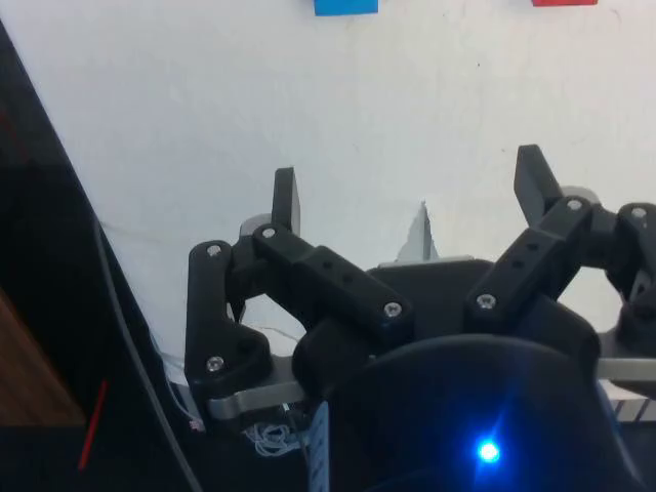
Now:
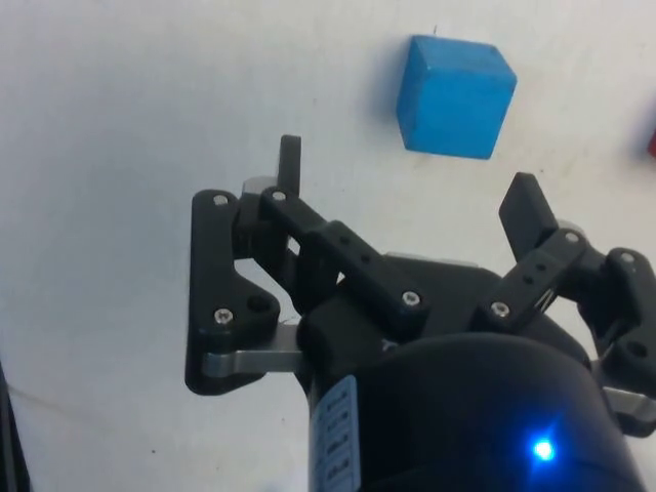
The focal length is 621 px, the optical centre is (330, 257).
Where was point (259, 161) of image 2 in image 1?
[231, 45]
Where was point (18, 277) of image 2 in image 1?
[96, 159]
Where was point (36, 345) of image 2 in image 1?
[120, 210]
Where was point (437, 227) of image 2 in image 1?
[377, 74]
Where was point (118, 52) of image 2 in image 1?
out of view
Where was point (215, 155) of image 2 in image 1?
[199, 45]
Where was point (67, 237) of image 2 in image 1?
[119, 124]
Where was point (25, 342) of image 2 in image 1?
[113, 208]
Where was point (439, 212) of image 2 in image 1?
[374, 62]
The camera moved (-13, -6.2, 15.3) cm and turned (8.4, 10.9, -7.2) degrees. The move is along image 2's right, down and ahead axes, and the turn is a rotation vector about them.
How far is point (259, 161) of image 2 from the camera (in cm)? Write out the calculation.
Same point in image 1: (231, 45)
Lens distortion: small
Corrected for the turn = (231, 45) rotated by (-8.4, -10.9, 7.2) degrees = (134, 117)
Disparity in x = 134 − 259 = -125 px
Pixels from centre = 134 − 330 = -196 px
Depth = (focal length × move right − pixels from centre × move ahead) / disparity = (621 × (-13) − (-196) × 15.3) / (-125) = (-8073 − (-2998.8)) / (-125) = -5074.2 / (-125) = 40.6 cm
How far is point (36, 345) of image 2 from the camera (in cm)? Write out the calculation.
Same point in image 1: (120, 210)
Lens distortion: small
Corrected for the turn = (120, 210) rotated by (-8.4, -10.9, 7.2) degrees = (-19, 265)
Disparity in y = 265 − 345 = -80 px
Pixels from centre = 265 − 257 = 8 px
Depth = (focal length × move down − pixels from centre × move ahead) / disparity = (621 × (-6.2) − 8 × 15.3) / (-80) = (-3850.2 − 122.4) / (-80) = -3972.6 / (-80) = 49.7 cm
